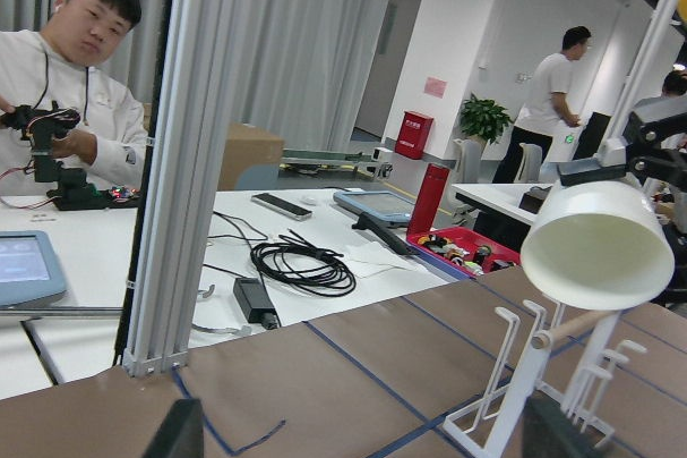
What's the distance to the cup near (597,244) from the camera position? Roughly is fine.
15 inches from the camera.

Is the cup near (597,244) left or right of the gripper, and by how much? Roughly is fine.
Something like 7 inches to the right.

